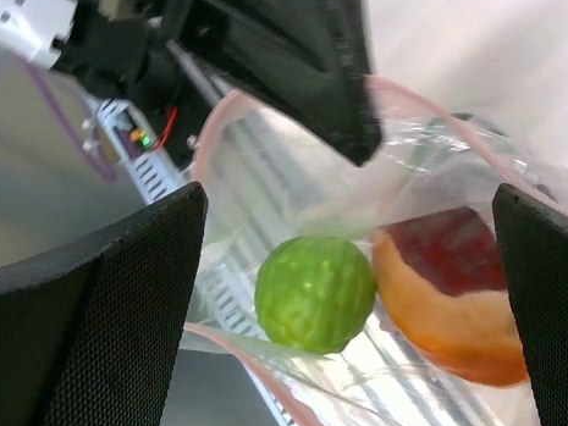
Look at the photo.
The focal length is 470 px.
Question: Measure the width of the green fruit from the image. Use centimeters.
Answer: 7.4 centimeters

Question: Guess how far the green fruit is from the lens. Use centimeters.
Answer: 26.8 centimeters

